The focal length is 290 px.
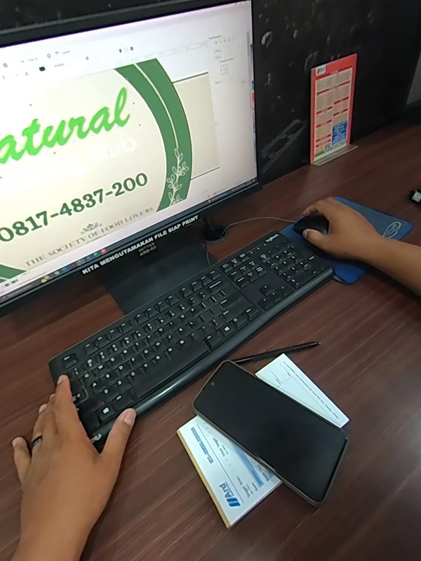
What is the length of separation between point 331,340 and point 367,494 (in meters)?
0.17

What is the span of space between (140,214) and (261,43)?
16.50 inches

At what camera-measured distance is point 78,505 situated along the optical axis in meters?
0.28

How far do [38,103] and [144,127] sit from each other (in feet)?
0.41

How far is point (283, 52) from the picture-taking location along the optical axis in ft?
1.93

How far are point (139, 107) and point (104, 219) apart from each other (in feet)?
0.52

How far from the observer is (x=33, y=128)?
0.33 m

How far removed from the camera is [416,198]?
0.60 meters

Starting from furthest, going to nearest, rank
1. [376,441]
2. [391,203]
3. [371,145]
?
[371,145] → [391,203] → [376,441]

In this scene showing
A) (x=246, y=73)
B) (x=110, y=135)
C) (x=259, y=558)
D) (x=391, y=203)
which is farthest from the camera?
(x=391, y=203)

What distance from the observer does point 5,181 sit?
34.3cm

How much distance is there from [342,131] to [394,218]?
0.35 m

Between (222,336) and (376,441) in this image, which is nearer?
(376,441)

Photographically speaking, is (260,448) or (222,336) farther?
(222,336)

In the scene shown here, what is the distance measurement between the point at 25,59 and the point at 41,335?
38.6 centimetres

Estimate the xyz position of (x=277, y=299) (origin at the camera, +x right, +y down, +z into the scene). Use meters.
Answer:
(0.103, 0.029, 0.450)

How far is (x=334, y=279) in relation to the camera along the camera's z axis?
1.576 feet

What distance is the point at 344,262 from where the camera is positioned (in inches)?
19.40

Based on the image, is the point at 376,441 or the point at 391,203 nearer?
the point at 376,441

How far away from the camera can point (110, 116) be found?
36.8cm

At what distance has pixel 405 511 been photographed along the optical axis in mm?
279

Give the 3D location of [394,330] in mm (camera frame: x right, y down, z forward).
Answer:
(260, 70, 412)

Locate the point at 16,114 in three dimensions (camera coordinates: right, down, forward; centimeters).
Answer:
(-21.0, -18.0, 31.7)
